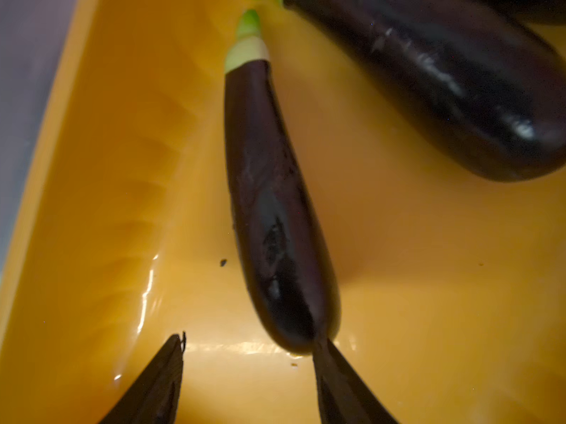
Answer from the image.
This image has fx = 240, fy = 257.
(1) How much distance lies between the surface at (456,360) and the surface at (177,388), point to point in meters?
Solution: 0.147 m
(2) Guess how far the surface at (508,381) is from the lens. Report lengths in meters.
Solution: 0.145 m
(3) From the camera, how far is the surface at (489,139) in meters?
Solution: 0.105 m
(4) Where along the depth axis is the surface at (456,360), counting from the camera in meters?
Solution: 0.146 m
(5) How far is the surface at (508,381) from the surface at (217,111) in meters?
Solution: 0.210 m
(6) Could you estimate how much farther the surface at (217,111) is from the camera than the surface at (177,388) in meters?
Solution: 0.056 m
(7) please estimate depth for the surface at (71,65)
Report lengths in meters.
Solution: 0.071 m
